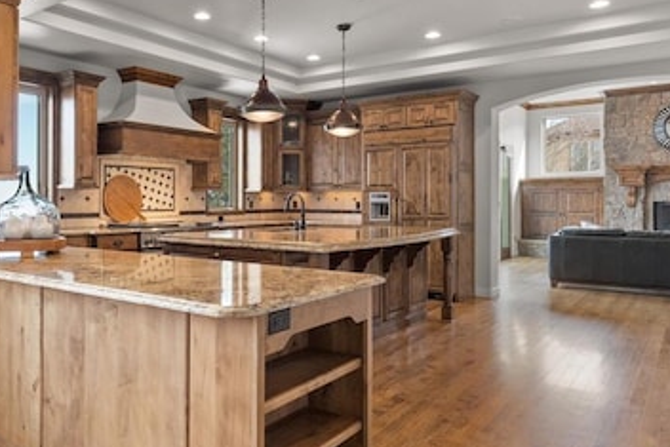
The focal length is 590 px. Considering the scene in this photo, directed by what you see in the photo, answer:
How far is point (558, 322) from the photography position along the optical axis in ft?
19.5

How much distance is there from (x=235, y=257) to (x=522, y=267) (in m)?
7.38

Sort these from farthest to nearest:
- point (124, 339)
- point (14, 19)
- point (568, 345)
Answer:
point (568, 345) > point (14, 19) > point (124, 339)

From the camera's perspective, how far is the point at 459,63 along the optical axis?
6588 mm

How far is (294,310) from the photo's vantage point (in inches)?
74.4

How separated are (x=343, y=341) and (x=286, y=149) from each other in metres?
6.39

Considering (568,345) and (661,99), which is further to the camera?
(661,99)

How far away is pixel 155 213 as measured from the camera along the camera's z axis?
264 inches

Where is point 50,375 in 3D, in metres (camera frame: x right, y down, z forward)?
(-1.12, 0.60, 2.21)

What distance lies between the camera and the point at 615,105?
11.0 m

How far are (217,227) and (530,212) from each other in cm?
775

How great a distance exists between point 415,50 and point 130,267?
5113 mm

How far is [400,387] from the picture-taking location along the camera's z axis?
377cm

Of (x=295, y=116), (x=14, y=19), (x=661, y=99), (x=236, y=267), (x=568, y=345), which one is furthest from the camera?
(x=661, y=99)

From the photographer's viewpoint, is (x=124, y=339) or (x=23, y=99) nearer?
(x=124, y=339)

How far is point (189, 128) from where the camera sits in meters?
6.50

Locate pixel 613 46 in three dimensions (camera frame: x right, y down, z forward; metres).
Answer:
(2.54, -1.66, 5.85)

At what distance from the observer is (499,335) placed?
5.31 metres

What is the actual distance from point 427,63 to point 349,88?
4.25ft

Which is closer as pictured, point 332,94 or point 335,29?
point 335,29

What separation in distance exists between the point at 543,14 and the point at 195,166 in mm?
4098

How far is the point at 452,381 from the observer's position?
3.93 metres

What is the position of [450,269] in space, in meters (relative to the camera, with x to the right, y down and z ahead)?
(1.08, 0.43, 6.00)
